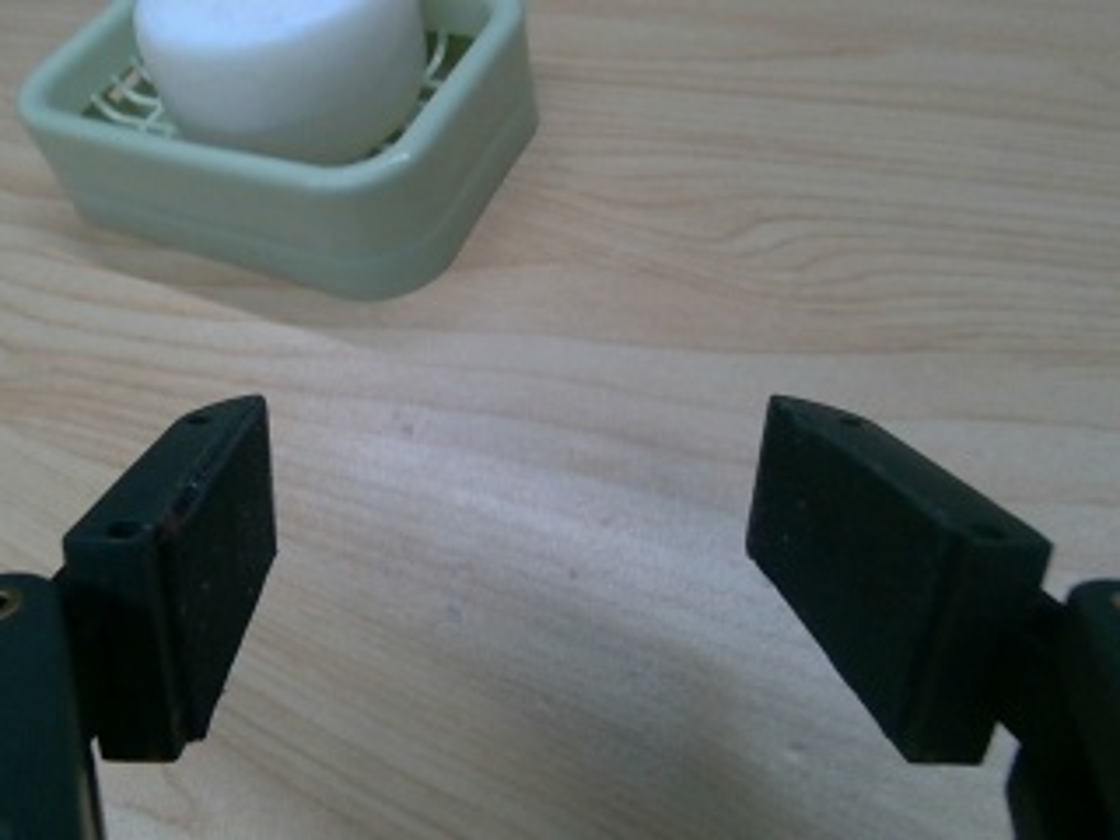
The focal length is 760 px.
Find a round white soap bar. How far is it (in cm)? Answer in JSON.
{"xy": [285, 75], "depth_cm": 16.0}
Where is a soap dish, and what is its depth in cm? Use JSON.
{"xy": [355, 229], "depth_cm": 16.5}
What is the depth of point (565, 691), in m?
0.13
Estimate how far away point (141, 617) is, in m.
0.07
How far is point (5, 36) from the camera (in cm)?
28.6
